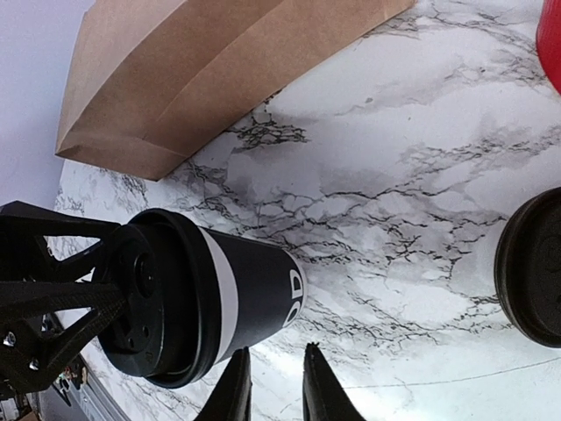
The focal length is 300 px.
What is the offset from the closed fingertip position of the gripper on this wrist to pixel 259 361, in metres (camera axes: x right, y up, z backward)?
(-0.012, -0.070, -0.126)

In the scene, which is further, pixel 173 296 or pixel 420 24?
pixel 420 24

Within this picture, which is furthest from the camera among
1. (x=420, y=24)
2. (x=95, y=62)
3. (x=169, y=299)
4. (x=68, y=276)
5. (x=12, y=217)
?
(x=95, y=62)

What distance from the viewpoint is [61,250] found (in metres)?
0.475

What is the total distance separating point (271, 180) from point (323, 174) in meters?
0.045

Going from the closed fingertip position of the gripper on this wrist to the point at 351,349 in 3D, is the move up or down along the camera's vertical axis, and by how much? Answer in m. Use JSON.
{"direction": "down", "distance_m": 0.043}

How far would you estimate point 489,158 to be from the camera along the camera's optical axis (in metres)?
0.154

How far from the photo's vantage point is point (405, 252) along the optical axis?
0.177 metres

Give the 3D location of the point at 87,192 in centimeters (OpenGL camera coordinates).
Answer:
(-30.3, 2.5, -43.0)

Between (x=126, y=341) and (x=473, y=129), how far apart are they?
0.758 ft

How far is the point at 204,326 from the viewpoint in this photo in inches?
4.15

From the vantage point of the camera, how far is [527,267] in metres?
0.112

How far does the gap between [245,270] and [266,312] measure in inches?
1.14

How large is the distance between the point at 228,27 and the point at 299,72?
0.075 metres

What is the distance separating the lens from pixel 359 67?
8.30 inches

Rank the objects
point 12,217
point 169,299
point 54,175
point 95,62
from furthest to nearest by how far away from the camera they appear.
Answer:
point 54,175
point 95,62
point 12,217
point 169,299

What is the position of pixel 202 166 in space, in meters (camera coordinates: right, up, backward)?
(-0.068, 0.040, -0.284)

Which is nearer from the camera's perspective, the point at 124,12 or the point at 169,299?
the point at 169,299

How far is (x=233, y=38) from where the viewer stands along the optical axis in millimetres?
196

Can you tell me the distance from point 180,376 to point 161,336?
0.081 feet

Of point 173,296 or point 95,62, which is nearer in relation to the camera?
point 173,296

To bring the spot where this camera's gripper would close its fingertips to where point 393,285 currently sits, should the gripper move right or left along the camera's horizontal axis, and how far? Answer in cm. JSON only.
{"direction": "right", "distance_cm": 7.5}

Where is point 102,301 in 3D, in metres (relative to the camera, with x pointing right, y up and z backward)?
(-0.077, -0.042, -0.117)

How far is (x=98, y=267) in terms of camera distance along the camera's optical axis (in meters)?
0.143

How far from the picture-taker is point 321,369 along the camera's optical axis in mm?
76

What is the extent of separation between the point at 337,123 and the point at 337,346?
0.159m

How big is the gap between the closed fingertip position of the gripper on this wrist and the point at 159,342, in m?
0.046
